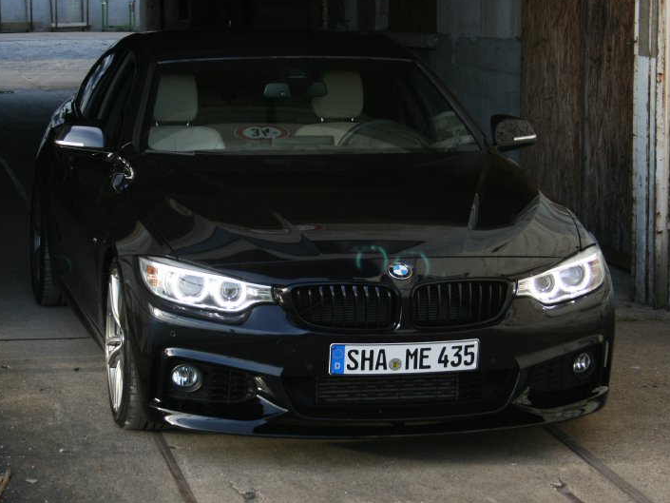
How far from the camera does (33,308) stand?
11.8 metres

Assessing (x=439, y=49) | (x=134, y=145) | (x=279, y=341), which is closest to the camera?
(x=279, y=341)

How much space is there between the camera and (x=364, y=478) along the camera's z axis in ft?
25.0

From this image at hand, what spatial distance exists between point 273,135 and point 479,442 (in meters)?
1.98

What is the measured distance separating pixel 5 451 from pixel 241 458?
0.90 metres

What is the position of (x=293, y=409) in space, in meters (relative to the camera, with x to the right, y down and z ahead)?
(-0.14, 0.54, 7.34)

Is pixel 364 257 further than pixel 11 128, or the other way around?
pixel 11 128

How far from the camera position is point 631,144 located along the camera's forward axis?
13289 millimetres

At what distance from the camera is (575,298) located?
773 centimetres

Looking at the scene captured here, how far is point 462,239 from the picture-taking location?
768 centimetres

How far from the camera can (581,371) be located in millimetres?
7840

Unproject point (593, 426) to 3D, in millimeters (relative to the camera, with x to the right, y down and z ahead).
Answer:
(1044, 706, 8624)

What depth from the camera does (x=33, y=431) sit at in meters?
8.39

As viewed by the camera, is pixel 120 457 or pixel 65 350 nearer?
pixel 120 457

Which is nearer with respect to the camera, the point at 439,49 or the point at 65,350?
the point at 65,350

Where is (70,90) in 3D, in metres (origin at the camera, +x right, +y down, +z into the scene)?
(-4.38, -2.66, 35.23)

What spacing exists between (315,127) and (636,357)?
6.57ft

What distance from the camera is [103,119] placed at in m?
10.3

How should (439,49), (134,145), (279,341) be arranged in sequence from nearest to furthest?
(279,341) → (134,145) → (439,49)

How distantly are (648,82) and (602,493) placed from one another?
4.89m

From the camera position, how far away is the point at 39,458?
25.8ft

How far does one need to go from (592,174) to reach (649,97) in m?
2.60

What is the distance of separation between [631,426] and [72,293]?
9.19ft
